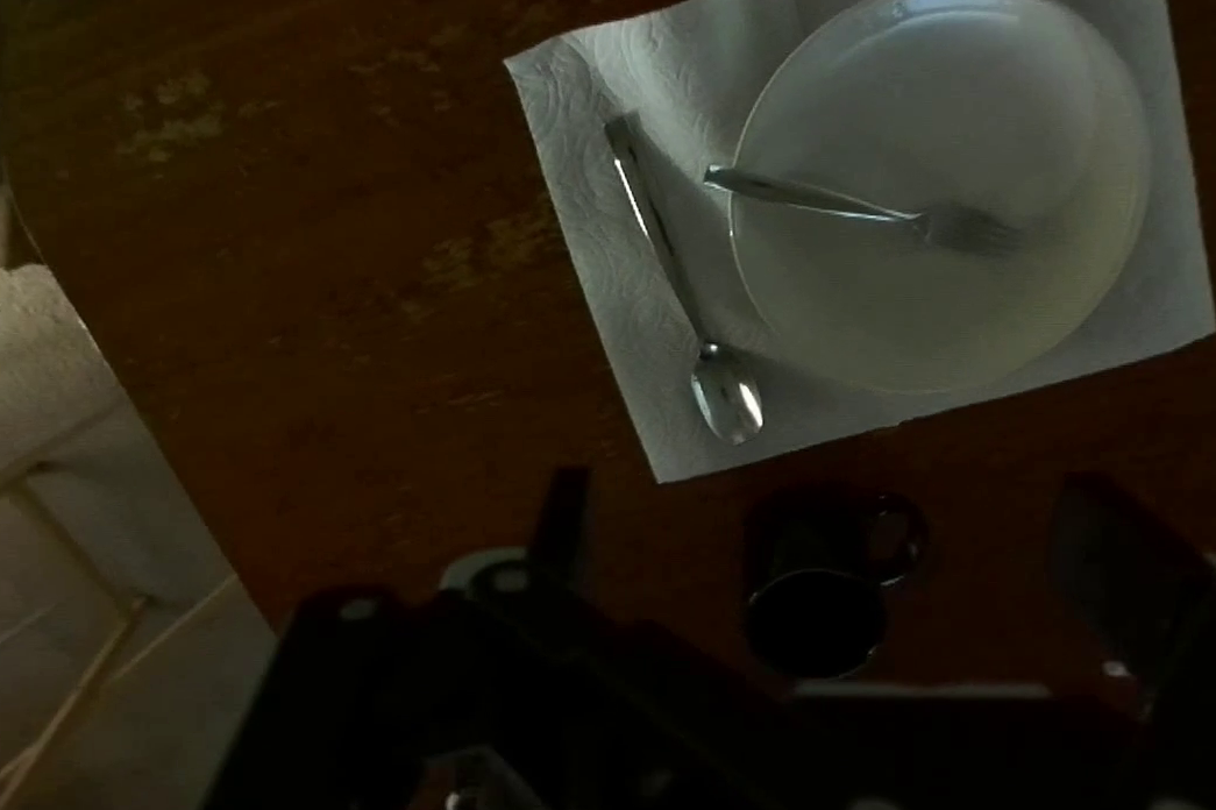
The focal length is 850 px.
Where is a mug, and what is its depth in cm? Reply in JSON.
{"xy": [816, 620], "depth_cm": 51.9}
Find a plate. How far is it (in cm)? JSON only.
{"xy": [932, 318], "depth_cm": 50.1}
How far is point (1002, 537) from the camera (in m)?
0.570
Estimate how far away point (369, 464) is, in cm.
58.9
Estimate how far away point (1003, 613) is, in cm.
59.4
